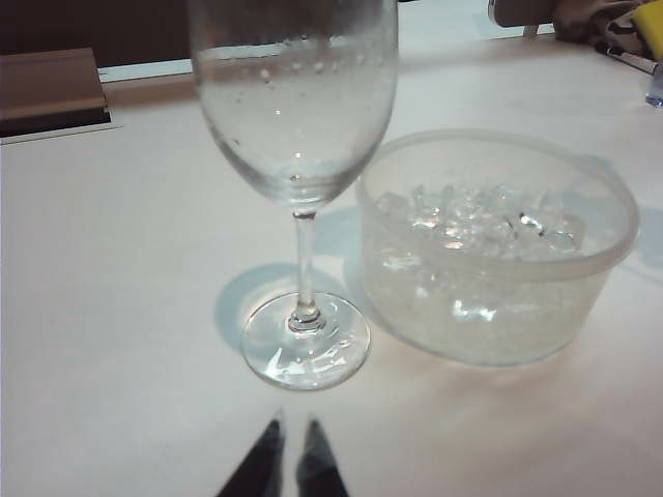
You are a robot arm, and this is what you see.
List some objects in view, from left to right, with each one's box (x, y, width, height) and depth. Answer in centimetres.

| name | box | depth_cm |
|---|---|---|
| brown box | [0, 49, 110, 88] | 53.7 |
| clear wine glass | [190, 0, 208, 389] | 16.9 |
| clear plastic bowl | [357, 129, 281, 237] | 23.9 |
| clear ice cube | [376, 192, 34, 28] | 30.3 |
| clear ice cube | [409, 185, 36, 44] | 32.0 |
| clear ice cube | [446, 187, 33, 34] | 32.7 |
| clear ice cube | [485, 184, 38, 32] | 32.2 |
| clear ice cube | [545, 214, 40, 40] | 28.2 |
| black pen | [595, 41, 62, 34] | 69.5 |

